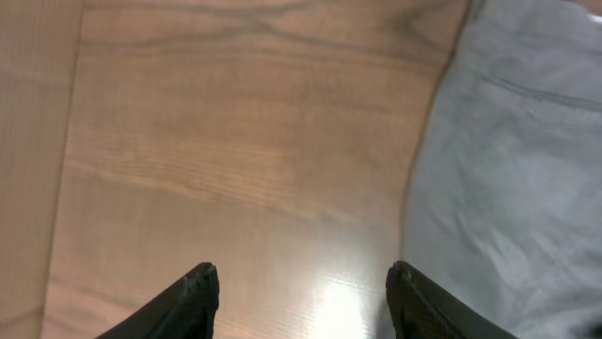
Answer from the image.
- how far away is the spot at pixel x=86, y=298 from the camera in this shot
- Roughly 49.7 cm
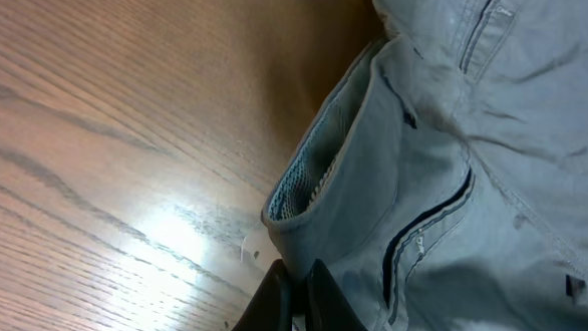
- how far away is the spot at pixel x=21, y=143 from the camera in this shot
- Roughly 24.0 cm
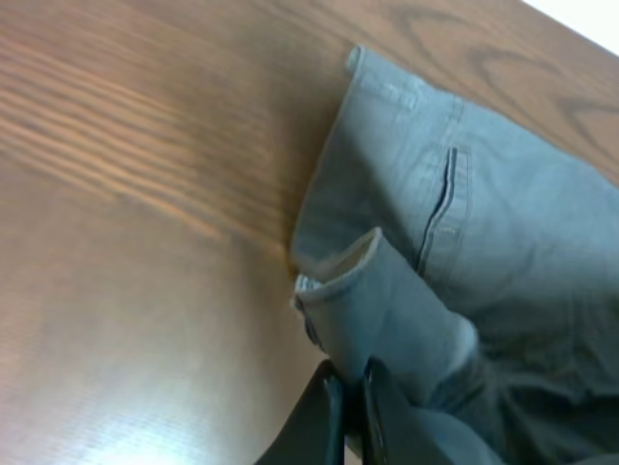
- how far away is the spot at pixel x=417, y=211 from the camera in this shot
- Roughly 34.1 cm
